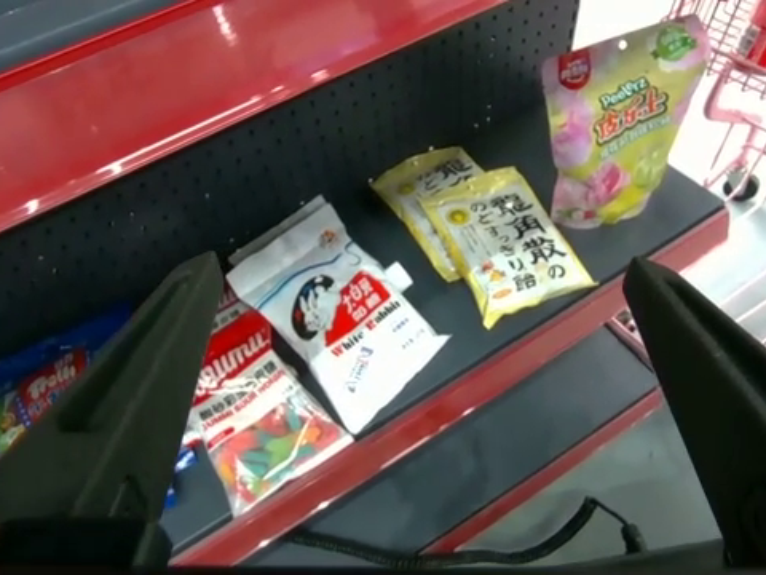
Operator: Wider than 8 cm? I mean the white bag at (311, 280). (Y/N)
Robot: Y
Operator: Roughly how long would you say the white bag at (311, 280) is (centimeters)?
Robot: about 21.0 cm
